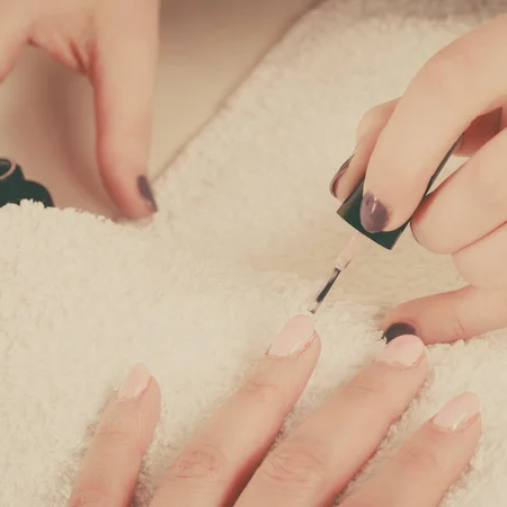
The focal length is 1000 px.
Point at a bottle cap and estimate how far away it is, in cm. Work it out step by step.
Position in the image: (356, 206)
Opposite edges: (354, 228), (461, 139)
Apparent size = sqrt((461 - 354)^2 + (228 - 139)^2) = 139 px
Actual size ≈ 3.7 cm
Depth = focal length * actual size / apparent size = 1000 * 3.7 / 139 = 26.6 cm
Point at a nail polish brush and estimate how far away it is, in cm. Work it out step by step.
Position in the image: (364, 234)
Opposite edges: (308, 309), (461, 135)
Apparent size = sqrt((461 - 308)^2 + (309 - 135)^2) = 232 px
Actual size ≈ 6.2 cm
Depth = focal length * actual size / apparent size = 1000 * 6.2 / 232 = 26.7 cm
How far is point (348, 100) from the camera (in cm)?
38.3
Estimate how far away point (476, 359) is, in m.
0.268
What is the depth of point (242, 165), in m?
0.376
